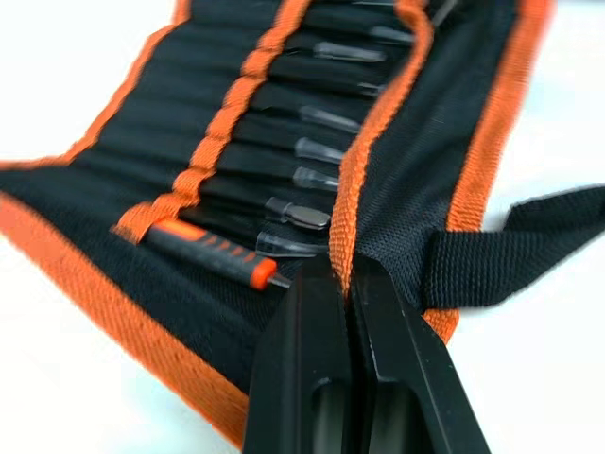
Checking: how far is the spot at (x=106, y=147) from my camera right now, in inches?
5.9
Checking: how far is the spot at (x=223, y=17) from my camera right now, in inches?
6.9
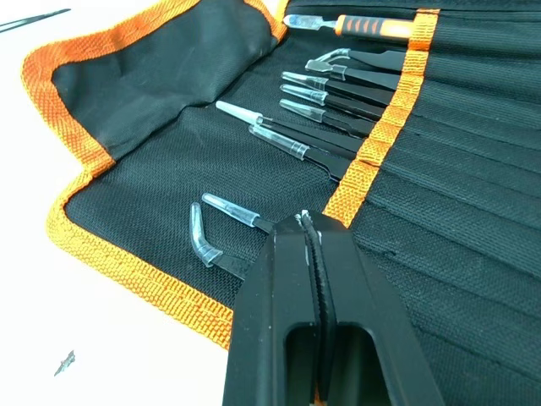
Checking: how far is the spot at (x=450, y=59) from my camera right now, in inches?
5.9
Checking: how far is the spot at (x=475, y=249) from my camera right now, in inches?
3.7
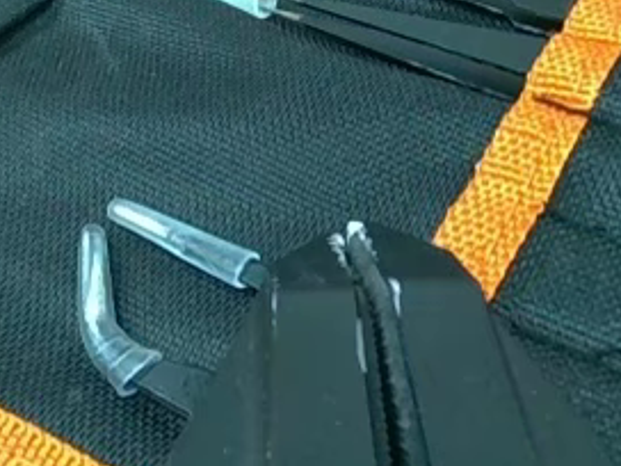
Checking: how far is the spot at (x=418, y=193) from my camera right now, in inches?
4.5
Checking: how far is the spot at (x=58, y=44) from my camera right now, in inches?
5.3
